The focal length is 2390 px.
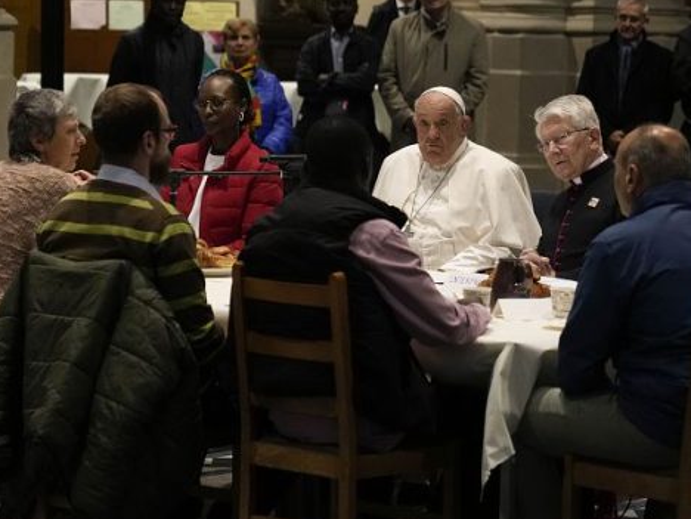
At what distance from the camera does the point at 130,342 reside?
5840 mm

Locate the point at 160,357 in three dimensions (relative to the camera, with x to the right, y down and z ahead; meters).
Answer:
(-0.45, 0.24, 5.83)

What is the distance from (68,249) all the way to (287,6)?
373 inches

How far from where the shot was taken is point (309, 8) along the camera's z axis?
49.9ft

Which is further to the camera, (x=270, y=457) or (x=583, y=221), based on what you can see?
(x=583, y=221)

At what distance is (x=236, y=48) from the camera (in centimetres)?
1031

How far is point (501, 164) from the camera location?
7.58 m

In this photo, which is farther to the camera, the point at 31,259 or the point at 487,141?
the point at 487,141

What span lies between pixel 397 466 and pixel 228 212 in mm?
1899

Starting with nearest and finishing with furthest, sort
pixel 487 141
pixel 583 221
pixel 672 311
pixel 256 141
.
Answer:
pixel 672 311 < pixel 583 221 < pixel 256 141 < pixel 487 141

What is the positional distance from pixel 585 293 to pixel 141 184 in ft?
3.99

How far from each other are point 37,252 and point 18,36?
7.77 m

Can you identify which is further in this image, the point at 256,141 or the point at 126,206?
the point at 256,141

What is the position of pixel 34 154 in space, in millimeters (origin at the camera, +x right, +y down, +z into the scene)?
(-896, -302, 6863)

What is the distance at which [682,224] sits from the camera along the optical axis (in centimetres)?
568

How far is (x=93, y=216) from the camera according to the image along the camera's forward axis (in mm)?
5996

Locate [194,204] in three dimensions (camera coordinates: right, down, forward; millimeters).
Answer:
(-493, -178, 7771)

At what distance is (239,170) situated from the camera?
25.2 feet

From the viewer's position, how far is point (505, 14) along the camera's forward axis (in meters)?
13.4

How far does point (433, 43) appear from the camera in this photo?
11257 mm

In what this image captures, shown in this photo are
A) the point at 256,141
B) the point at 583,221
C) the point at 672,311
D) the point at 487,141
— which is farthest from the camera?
the point at 487,141

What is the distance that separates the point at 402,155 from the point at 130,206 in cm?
203

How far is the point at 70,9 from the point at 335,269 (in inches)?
316
